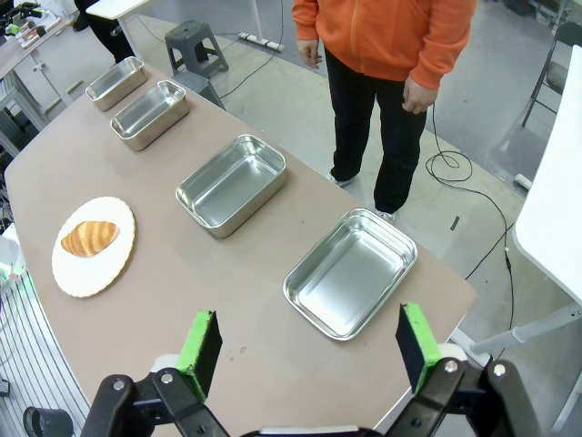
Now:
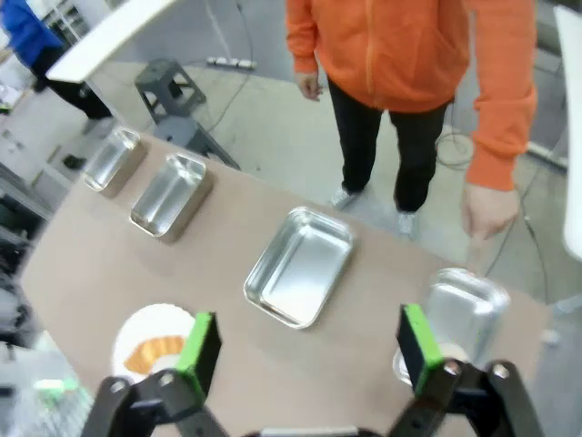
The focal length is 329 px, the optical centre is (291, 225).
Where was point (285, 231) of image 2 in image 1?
[231, 152]
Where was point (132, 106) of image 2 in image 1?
[158, 60]
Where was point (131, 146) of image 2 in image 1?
[134, 71]
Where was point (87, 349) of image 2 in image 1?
[39, 230]
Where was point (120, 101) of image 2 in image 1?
[148, 53]
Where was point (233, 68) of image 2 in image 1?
[261, 47]
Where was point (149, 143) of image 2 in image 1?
[150, 73]
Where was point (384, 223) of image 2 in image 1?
hidden
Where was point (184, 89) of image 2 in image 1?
[210, 56]
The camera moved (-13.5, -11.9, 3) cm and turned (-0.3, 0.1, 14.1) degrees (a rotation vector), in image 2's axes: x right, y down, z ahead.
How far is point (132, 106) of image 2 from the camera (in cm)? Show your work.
In image 1: (158, 60)
Lens distortion: too large to triangulate
Depth by eye: about 242.7 cm
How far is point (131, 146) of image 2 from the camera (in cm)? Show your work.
In image 1: (134, 71)
Lens distortion: too large to triangulate
Depth by eye: about 81.7 cm
